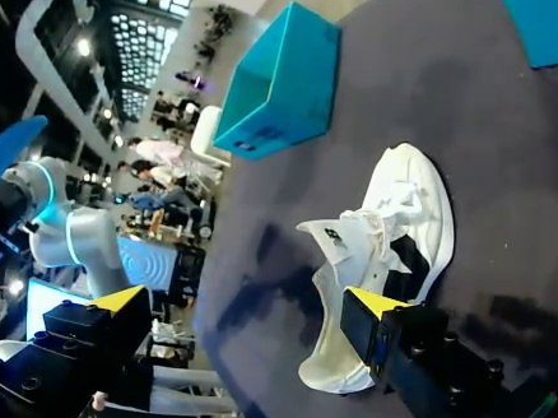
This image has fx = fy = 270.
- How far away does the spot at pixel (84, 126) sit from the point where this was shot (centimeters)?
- The spot at pixel (84, 126) sits about 542.7 cm away.
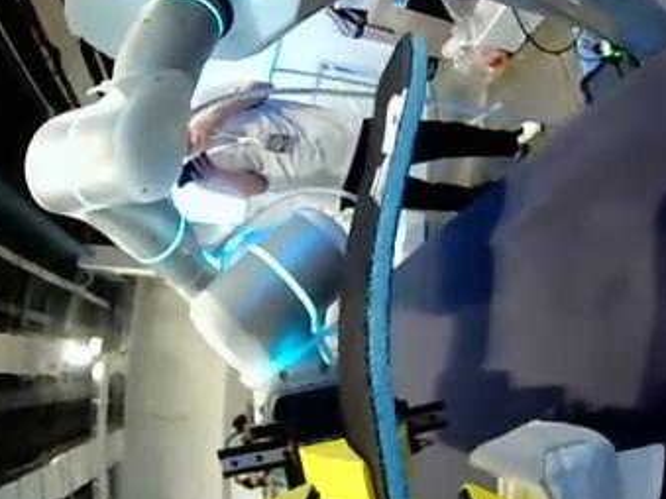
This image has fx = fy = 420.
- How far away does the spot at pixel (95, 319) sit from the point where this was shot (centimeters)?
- The spot at pixel (95, 319) sits about 598.9 cm away.
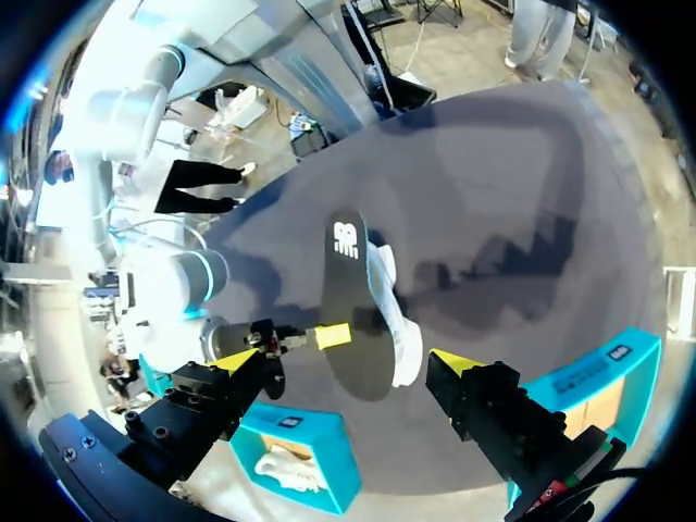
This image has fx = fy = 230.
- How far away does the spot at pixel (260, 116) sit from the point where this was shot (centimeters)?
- The spot at pixel (260, 116) sits about 176.1 cm away.
